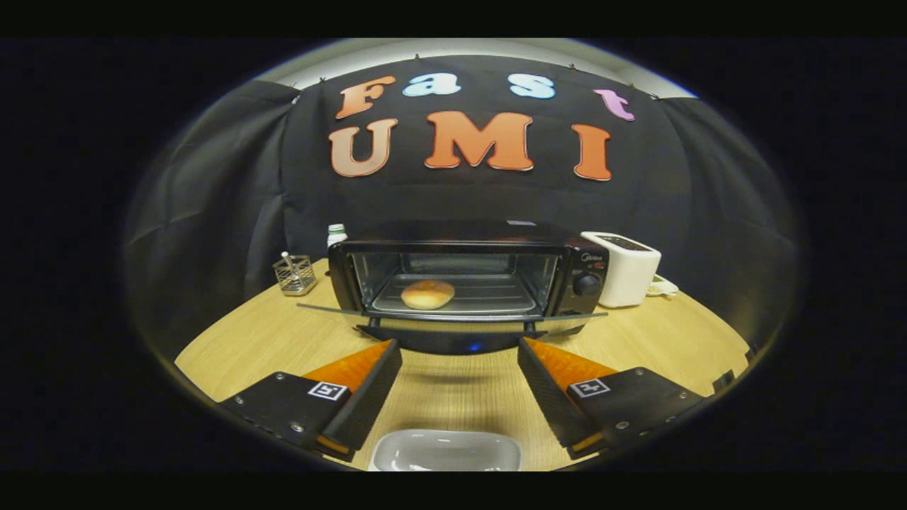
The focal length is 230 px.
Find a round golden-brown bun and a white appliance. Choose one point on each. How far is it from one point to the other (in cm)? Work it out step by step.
Round golden-brown bun: at (426, 295), depth ≈ 37.1 cm
White appliance: at (634, 259), depth ≈ 38.2 cm
Offset across the image ≈ 42.5 cm
Depth offset = 38.2 - 37.1 = 1.1 cm
Straight-line distance = √(offset across the image² + depth offset²) = √(42.5² + 1.1²) = 42.5 cm
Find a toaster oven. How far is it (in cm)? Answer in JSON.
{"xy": [505, 270], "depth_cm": 52.8}
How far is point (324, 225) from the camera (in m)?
0.87
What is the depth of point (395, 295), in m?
0.41
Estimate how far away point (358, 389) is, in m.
0.09
